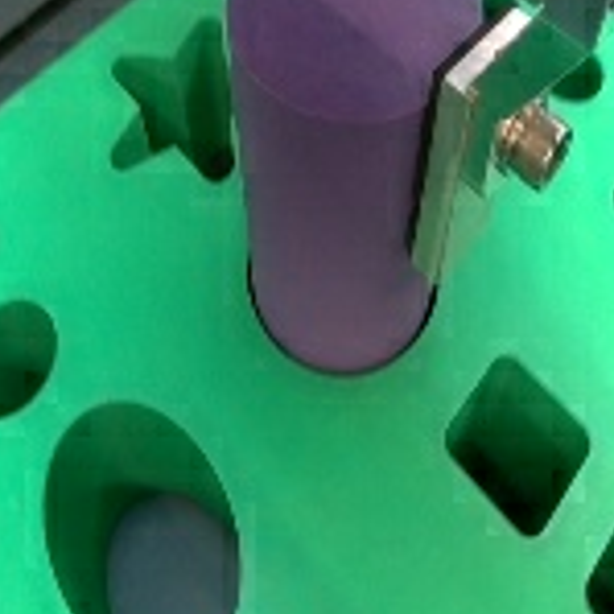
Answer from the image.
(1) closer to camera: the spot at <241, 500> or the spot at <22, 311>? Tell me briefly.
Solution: Looks like the spot at <241, 500>.
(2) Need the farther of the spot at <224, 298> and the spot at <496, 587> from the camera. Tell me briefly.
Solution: The spot at <224, 298>.
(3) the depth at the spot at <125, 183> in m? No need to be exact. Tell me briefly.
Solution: 0.18 m from the camera.
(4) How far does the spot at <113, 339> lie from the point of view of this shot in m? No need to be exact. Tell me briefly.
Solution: Depth: 0.16 m.
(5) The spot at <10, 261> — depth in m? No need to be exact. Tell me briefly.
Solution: Approximately 0.17 m.
